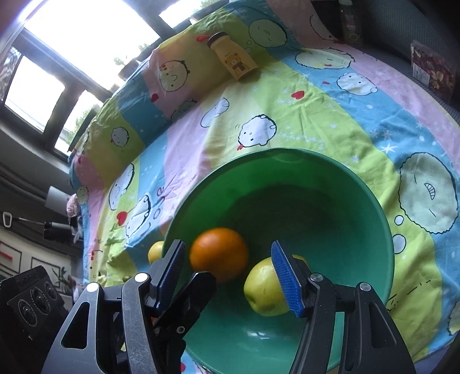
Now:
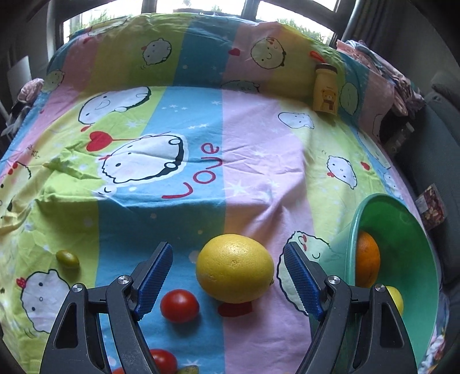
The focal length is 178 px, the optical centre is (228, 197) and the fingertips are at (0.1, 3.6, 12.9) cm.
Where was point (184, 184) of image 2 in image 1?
[149, 223]
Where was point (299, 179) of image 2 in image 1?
[192, 185]
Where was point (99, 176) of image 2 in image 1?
[125, 237]
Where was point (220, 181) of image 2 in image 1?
[161, 213]
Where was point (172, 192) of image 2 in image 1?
[143, 231]
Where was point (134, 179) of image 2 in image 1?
[134, 232]
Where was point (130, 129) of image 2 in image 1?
[132, 201]
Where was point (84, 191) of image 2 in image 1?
[121, 247]
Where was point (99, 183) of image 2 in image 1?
[125, 241]
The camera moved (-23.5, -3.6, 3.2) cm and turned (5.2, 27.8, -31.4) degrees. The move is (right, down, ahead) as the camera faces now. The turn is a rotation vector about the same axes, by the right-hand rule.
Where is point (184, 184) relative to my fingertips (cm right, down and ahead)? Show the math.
In image 1: (149, 223)
Lens distortion: too large to triangulate
Depth by eye ≈ 16.6 cm
Right of the camera = (x − centre x) × depth / focal length = (184 − 228) × 16.6 / 178 = -4.1 cm
Down from the camera = (y − centre y) × depth / focal length = (184 − 197) × 16.6 / 178 = -1.2 cm
Offset = (right, down, depth) − fingertips = (-4.1, -1.2, 16.6) − (0.1, 3.6, 12.9) = (-4.2, -4.8, 3.7) cm
Between the fingers? no
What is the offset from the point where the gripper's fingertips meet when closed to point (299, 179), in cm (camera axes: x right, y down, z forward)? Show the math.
In image 1: (192, 185)
Lens distortion: small
With the camera's turn undone = (192, 185) rotated by (-5.2, -27.8, 31.4) degrees = (100, 152)
Shift in x = 100 − 299 = -199 px
Pixels from centre = 100 − 228 = -128 px
Depth = (focal length × move right − pixels from centre × move ahead) / shift = (178 × (-23.5) − (-128) × 3.2) / (-199) = (-4183 − (-409.6)) / (-199) = -3773.4 / (-199) = 19.0 cm
Right of the camera ≈ 8.0 cm
Down from the camera ≈ -1.9 cm
Offset = (right, down, depth) − fingertips = (8.0, -1.9, 19.0) − (0.1, 3.6, 12.9) = (7.9, -5.5, 6.1) cm
Between the fingers? no
